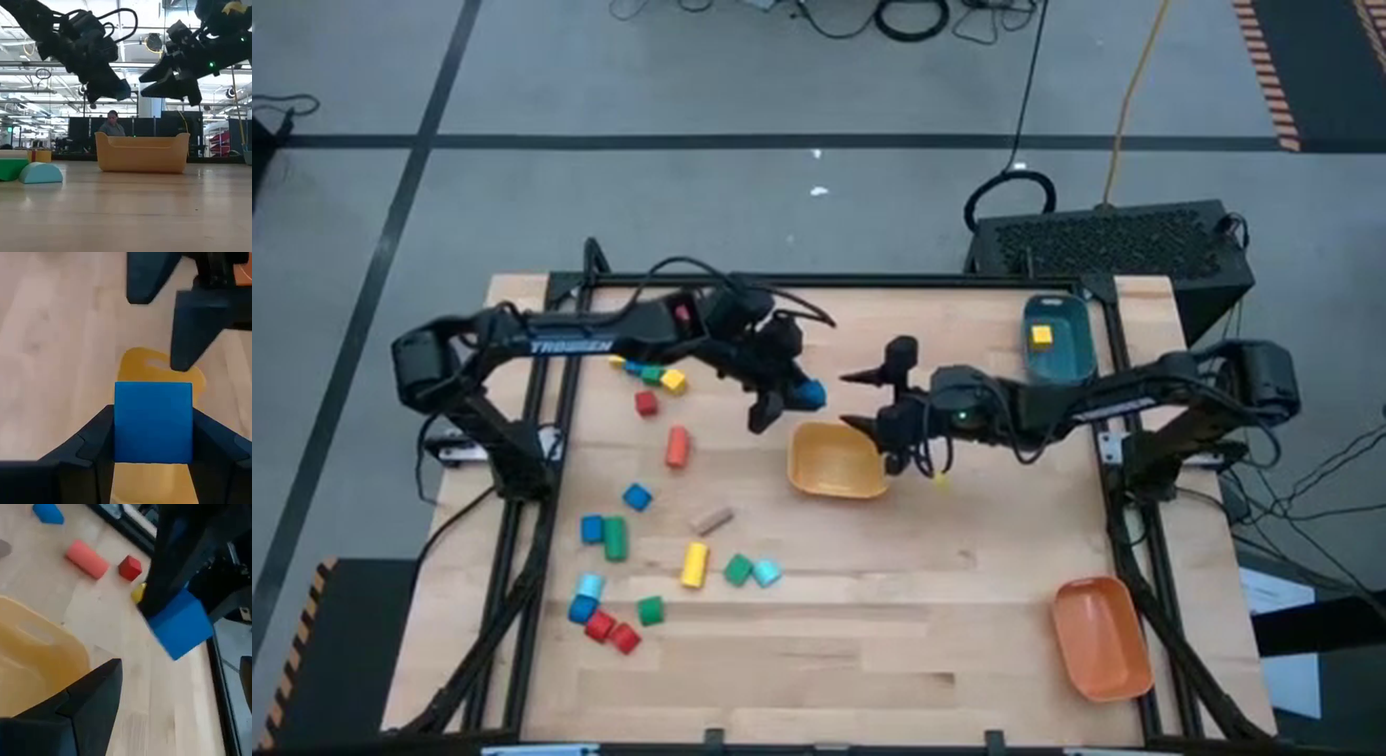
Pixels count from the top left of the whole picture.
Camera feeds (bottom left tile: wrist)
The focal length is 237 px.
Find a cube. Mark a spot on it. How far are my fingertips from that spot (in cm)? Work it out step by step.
Where the fingertips would meet: pixel (178, 665), depth ≈ 10.9 cm
Cube: pixel (180, 625), depth ≈ 12.8 cm
Forward = object depth - fingertip depth = 12.8 - 10.9 = 1.9 cm
Right of the fingertips ≈ 0.2 cm
Down from the fingertips ≈ -1.8 cm
Distance = sqrt(forward^2 + right^2 + down^2) = sqrt(1.9^2 + 0.2^2 + (-1.8)^2) = 2.6 cm
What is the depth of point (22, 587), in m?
0.263
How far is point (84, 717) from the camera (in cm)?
6.5
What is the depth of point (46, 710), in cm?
6.1
